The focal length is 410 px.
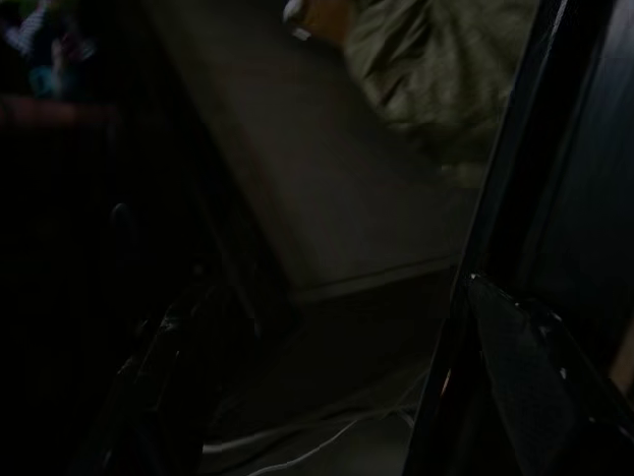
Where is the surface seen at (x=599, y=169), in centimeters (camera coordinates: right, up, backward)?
(6.2, 1.5, -8.7)

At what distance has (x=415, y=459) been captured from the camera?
0.129 metres

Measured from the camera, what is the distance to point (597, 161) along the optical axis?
0.285 ft

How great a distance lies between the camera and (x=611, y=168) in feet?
0.278

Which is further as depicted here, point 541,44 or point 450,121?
point 450,121

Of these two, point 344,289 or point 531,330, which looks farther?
point 344,289

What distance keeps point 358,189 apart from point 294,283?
19.9cm

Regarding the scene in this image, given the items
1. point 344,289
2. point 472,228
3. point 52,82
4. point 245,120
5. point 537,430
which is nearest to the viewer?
point 537,430

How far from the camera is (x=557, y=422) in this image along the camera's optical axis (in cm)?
6.6

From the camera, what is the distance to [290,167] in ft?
1.769

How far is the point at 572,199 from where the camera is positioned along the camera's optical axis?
0.300ft

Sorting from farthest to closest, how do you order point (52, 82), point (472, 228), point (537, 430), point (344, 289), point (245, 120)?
point (52, 82) → point (245, 120) → point (344, 289) → point (472, 228) → point (537, 430)

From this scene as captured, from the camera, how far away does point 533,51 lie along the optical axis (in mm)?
94

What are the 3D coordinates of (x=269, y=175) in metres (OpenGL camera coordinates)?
(-0.060, 0.079, -0.513)

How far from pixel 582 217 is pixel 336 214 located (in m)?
0.422

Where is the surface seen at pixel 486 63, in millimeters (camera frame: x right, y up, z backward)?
(217, 223, -509)

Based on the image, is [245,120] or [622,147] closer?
[622,147]

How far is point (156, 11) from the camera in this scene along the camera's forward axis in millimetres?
674

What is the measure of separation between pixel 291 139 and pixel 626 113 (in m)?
0.522

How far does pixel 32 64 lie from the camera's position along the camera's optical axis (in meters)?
1.073

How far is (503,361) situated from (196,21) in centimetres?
77.9

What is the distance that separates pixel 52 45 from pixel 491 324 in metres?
1.315

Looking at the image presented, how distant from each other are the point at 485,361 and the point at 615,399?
0.032 meters
